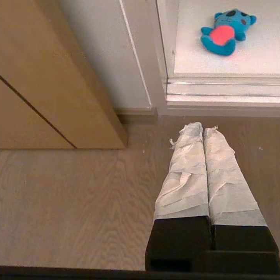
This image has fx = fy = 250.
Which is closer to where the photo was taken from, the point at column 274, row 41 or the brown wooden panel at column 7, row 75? the brown wooden panel at column 7, row 75
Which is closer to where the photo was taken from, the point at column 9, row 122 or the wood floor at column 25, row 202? the point at column 9, row 122
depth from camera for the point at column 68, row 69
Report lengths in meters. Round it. 0.46 m
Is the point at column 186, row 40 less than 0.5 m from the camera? no
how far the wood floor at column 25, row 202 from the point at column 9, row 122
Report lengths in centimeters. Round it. 25 cm
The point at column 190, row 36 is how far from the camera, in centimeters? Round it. 82 cm
